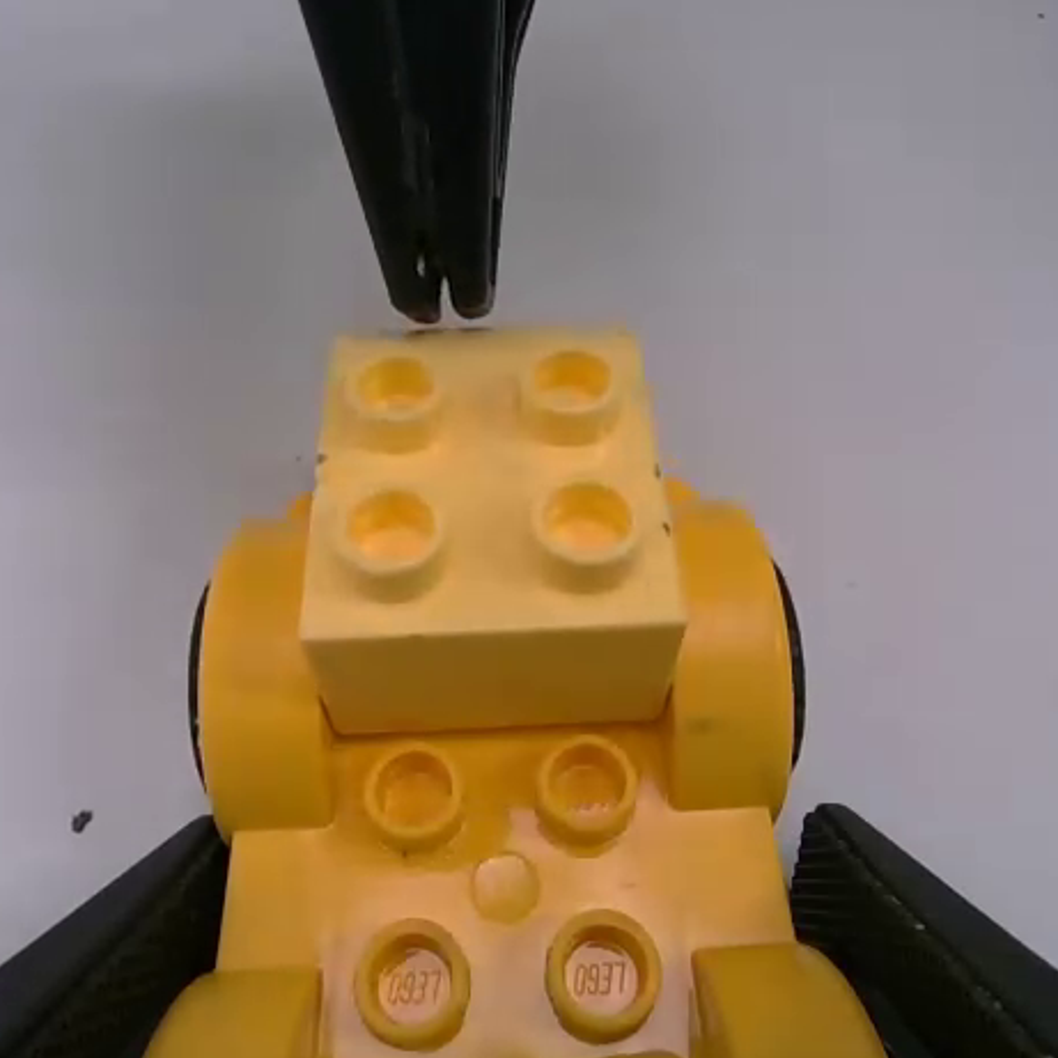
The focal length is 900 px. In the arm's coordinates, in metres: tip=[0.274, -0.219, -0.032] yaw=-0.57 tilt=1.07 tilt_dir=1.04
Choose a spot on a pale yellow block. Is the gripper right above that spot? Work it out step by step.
Pale yellow block: at (494, 506)
Where the gripper would land: (522, 861)
Error right in the picture ≈ 0.000 m
Error up in the picture ≈ 0.021 m
Picture right, in the arm's axes = (cos(yaw), sin(yaw)) = (cos(-0.57), sin(-0.57)) = (0.842, -0.540)
Picture up, in the arm's axes = (-sin(yaw), cos(yaw)) = (0.540, 0.842)
Move = error right * picture right + error up * picture up = 0.000 * (0.842, -0.540) + 0.021 * (0.540, 0.842) = (0.011, 0.018) m
New position = tip + move = (0.274, -0.219) + (0.011, 0.018) = (0.285, -0.201) m
Distance to move = sqrt(0.011^2 + 0.018^2) = 0.021 m
Lined up (within 0.02 m)? 0.021 >= 0.02, so no
